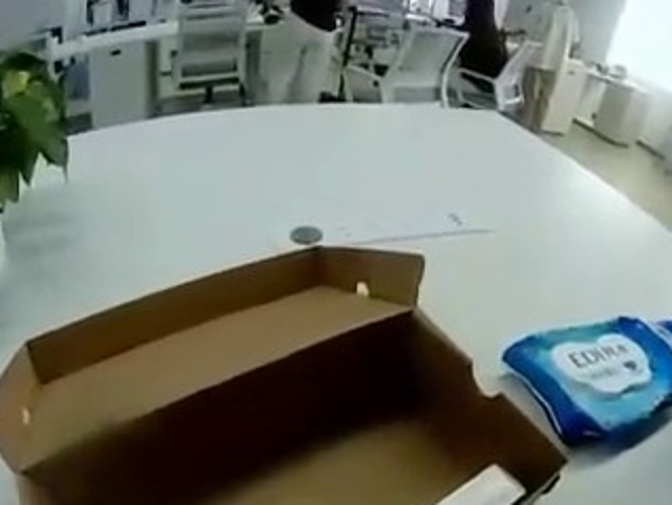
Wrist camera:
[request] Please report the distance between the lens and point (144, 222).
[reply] 56.0 centimeters
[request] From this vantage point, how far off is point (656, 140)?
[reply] 354.3 centimeters
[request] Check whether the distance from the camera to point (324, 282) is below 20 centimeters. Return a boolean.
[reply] False
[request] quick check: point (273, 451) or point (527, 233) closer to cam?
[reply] Point (273, 451)
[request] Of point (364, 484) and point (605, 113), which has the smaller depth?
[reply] Point (364, 484)
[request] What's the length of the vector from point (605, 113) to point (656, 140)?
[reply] 66.1 centimeters
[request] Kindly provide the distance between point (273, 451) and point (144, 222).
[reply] 38.3 centimeters
